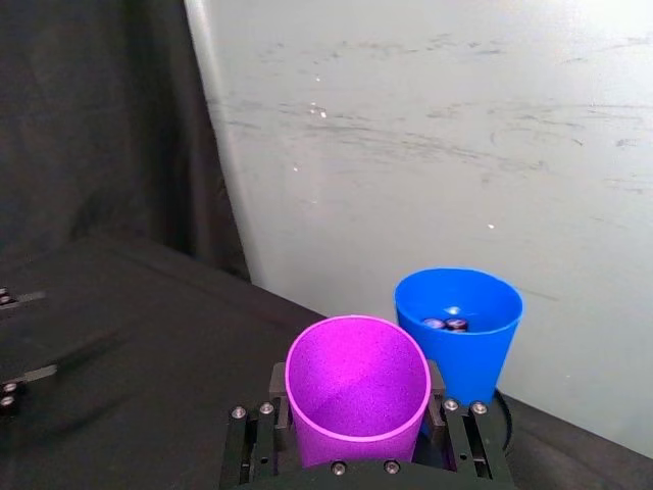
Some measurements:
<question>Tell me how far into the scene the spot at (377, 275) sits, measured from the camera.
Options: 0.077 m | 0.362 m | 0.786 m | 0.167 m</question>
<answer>0.786 m</answer>
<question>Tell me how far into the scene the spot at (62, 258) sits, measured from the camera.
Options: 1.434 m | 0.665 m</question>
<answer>0.665 m</answer>
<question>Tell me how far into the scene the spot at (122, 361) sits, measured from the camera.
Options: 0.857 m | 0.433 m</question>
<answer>0.433 m</answer>
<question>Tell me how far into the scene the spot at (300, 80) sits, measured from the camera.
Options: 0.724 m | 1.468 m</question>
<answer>0.724 m</answer>
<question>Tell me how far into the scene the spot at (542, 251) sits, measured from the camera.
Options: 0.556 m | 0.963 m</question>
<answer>0.556 m</answer>
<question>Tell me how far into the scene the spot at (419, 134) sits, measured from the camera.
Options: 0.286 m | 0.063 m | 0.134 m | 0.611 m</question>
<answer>0.611 m</answer>
